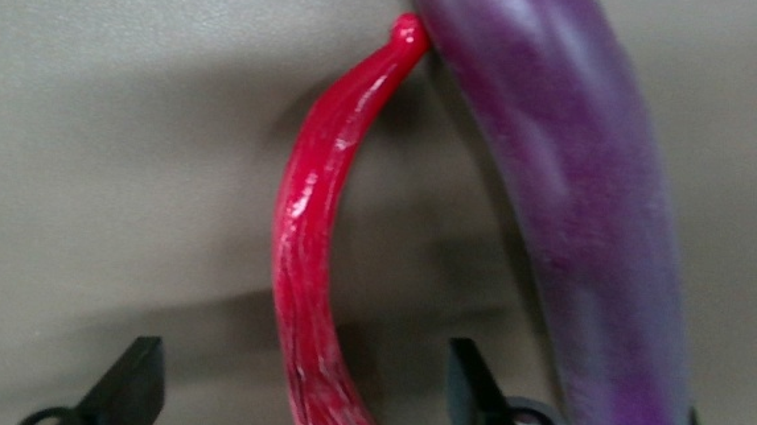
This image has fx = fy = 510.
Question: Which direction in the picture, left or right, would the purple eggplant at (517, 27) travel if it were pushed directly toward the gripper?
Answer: left

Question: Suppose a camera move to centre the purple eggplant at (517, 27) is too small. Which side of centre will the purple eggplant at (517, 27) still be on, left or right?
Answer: right

